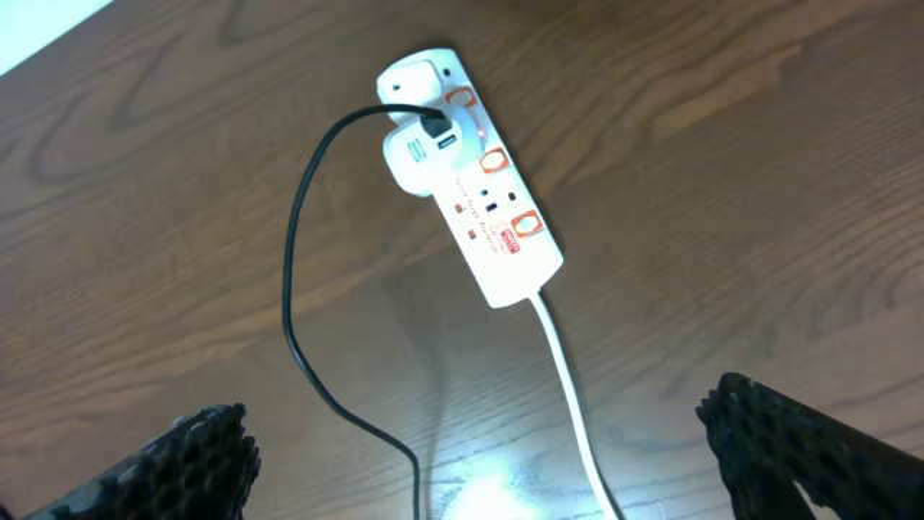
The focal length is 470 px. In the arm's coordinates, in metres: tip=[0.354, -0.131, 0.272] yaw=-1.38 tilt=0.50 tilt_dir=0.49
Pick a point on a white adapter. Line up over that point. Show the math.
White adapter: pixel (415, 152)
Going straight down, the gripper lands at: (517, 319)
Error right in the image ≈ -0.067 m
Error up in the image ≈ 0.120 m
Image right, in the arm's axes = (cos(yaw), sin(yaw)) = (cos(-1.38), sin(-1.38)) = (0.190, -0.982)
Image up, in the arm's axes = (-sin(yaw), cos(yaw)) = (0.982, 0.190)
Move = error right * image right + error up * image up = -0.067 * (0.190, -0.982) + 0.120 * (0.982, 0.190) = (0.105, 0.089) m
Target = tip + move = (0.354, -0.131) + (0.105, 0.089) = (0.459, -0.042) m
Length of the move = sqrt(0.105^2 + 0.089^2) = 0.138 m
Lined up before the move (within 0.02 m)? 0.138 >= 0.02, so no
